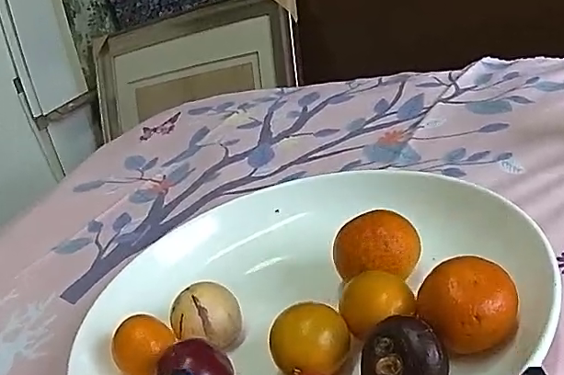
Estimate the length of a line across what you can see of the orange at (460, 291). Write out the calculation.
Actual size ≈ 4.5 cm
Edges: (438, 264), (502, 342)
Size in pixels = √((502 - 438)² + (342 - 264)²) = 101 px
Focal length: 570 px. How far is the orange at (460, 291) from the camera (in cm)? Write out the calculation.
Distance from the camera = focal length · actual size / size in pixels = 570 · 4.5 / 101 = 25.4 cm
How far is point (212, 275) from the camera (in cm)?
35.9
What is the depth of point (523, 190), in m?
0.390
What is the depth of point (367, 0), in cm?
119.0
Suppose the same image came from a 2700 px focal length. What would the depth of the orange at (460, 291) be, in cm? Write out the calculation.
Distance from the camera = focal length · actual size / size in pixels = 2700 · 4.5 / 101 = 120.3 cm
